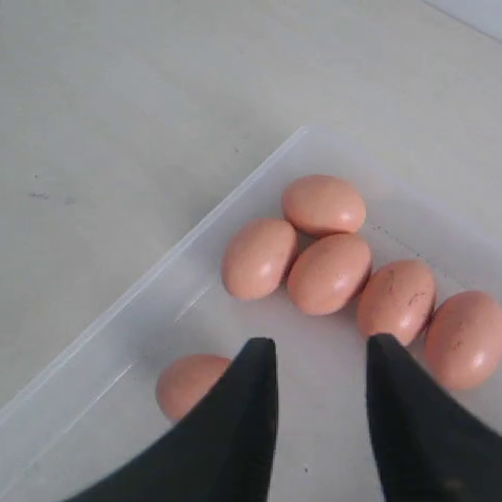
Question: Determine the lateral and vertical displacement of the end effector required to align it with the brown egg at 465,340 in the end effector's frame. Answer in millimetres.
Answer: right: 83 mm and down: 81 mm

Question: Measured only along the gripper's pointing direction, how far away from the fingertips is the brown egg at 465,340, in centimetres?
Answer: about 14.1 cm

